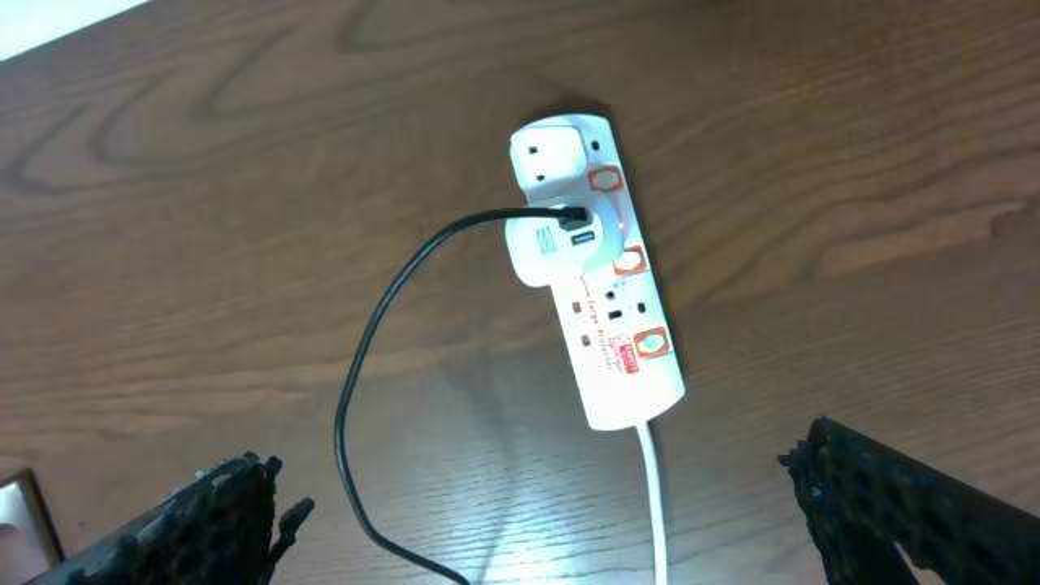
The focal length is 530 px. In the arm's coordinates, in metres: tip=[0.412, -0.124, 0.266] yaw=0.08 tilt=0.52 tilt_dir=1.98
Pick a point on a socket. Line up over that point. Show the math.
Socket: pixel (603, 309)
Spot straight below the gripper: (585, 367)
Offset right in the picture ≈ 0.011 m
Offset up in the picture ≈ 0.037 m
Picture right, in the arm's axes = (cos(yaw), sin(yaw)) = (cos(0.08), sin(0.08)) = (0.997, 0.080)
Picture up, in the arm's axes = (-sin(yaw), cos(yaw)) = (-0.080, 0.997)
Move = offset right × picture right + offset up × picture up = 0.011 × (0.997, 0.080) + 0.037 × (-0.080, 0.997) = (0.008, 0.038) m
New position = tip + move = (0.412, -0.124) + (0.008, 0.038) = (0.420, -0.086) m
Length of the move = √(0.008² + 0.038²) = 0.039 m
Lined up before the move (within 0.02 m)? 0.039 ≥ 0.02, so no
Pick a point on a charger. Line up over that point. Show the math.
Charger: pixel (561, 244)
Spot straight below the gripper: (585, 367)
Offset right in the picture ≈ -0.013 m
Offset up in the picture ≈ 0.075 m
Picture right, in the arm's axes = (cos(yaw), sin(yaw)) = (cos(0.08), sin(0.08)) = (0.997, 0.080)
Picture up, in the arm's axes = (-sin(yaw), cos(yaw)) = (-0.080, 0.997)
Move = offset right × picture right + offset up × picture up = -0.013 × (0.997, 0.080) + 0.075 × (-0.080, 0.997) = (-0.019, 0.074) m
New position = tip + move = (0.412, -0.124) + (-0.019, 0.074) = (0.393, -0.050) m
Length of the move = √((-0.019)² + 0.074²) = 0.076 m
Lined up before the move (within 0.02 m)? 0.076 ≥ 0.02, so no
